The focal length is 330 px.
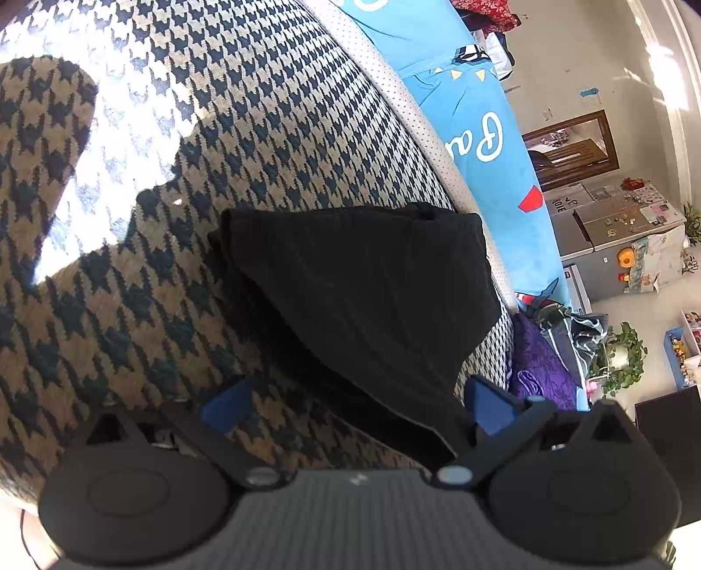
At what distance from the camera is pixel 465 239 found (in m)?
0.403

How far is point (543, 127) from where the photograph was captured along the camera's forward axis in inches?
127.46

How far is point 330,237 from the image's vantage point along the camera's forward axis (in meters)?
0.226

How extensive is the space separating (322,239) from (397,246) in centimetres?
10.0

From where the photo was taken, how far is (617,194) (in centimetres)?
223.8

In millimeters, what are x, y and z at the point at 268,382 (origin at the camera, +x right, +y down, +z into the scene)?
(-47, 42, 164)

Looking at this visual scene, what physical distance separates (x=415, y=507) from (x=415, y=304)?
25.3cm

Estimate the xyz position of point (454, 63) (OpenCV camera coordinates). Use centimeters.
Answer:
(14.7, -36.4, 38.3)

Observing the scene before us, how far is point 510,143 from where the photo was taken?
0.483m

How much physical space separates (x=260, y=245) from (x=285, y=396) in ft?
0.270

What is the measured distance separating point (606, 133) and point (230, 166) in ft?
15.886

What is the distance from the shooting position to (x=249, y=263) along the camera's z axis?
0.522ft

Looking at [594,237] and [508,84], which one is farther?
[508,84]

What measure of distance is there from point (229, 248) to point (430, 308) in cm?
22.1

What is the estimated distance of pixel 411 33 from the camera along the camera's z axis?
13.74 inches

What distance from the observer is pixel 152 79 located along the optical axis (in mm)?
135

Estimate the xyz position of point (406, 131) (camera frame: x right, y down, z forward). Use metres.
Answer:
(0.074, -0.262, 0.448)

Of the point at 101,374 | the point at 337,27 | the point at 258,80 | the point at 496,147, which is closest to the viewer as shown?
the point at 101,374

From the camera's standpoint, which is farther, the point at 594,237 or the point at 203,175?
the point at 594,237

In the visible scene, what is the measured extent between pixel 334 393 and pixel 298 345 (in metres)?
0.034

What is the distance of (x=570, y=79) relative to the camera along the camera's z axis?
2626 mm

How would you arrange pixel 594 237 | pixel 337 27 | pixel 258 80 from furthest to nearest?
pixel 594 237, pixel 337 27, pixel 258 80

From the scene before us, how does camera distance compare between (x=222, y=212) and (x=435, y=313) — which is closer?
(x=222, y=212)
